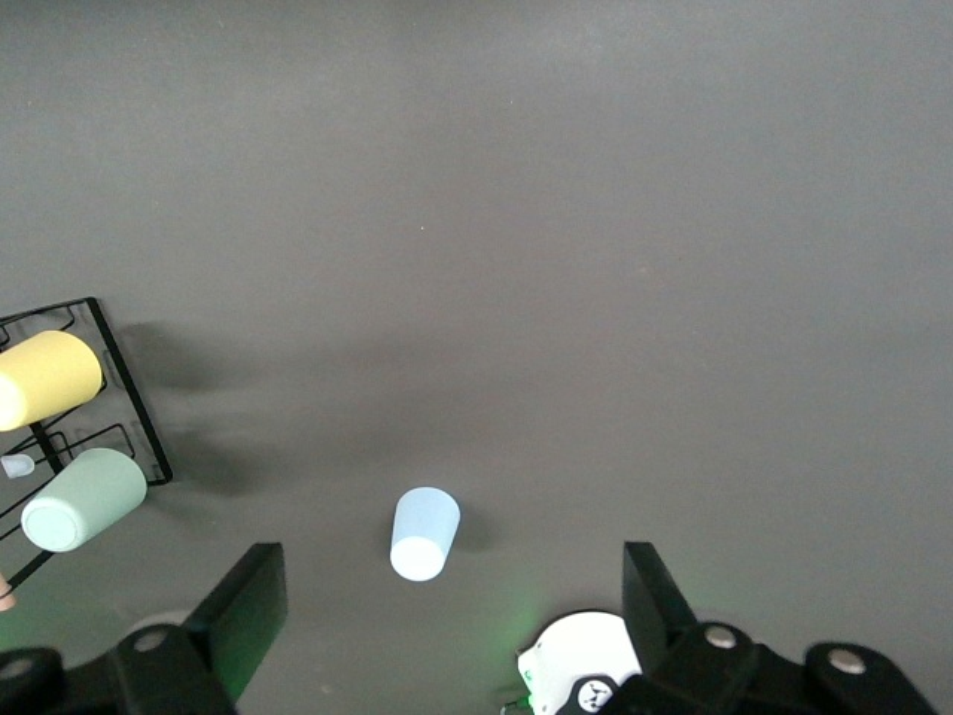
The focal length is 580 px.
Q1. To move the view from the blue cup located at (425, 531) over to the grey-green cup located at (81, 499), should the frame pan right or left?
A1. left

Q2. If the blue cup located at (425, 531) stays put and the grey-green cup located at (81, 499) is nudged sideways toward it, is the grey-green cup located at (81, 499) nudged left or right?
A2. right

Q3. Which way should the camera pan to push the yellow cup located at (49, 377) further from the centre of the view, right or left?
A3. right

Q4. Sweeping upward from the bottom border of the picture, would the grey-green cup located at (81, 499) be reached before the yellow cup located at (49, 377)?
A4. yes

